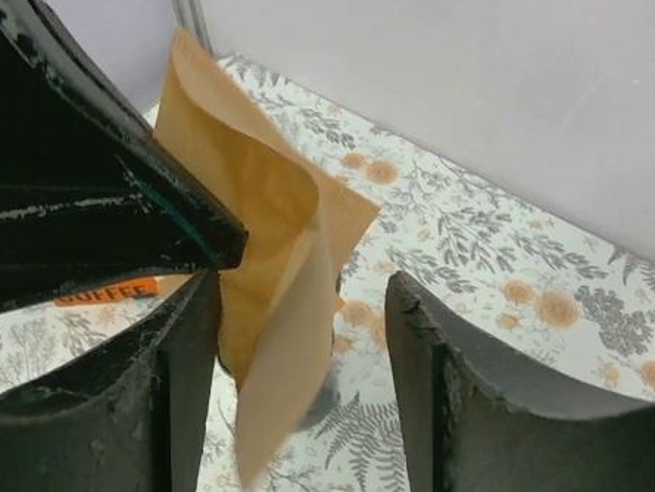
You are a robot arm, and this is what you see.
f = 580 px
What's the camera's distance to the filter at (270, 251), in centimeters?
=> 15.6
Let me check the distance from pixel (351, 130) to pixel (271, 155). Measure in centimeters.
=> 64.5
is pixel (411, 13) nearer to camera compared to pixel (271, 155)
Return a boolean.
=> False
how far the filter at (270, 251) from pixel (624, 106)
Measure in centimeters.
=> 50.2
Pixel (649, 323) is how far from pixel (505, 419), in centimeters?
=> 61.7
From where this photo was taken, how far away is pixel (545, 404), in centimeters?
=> 6.9
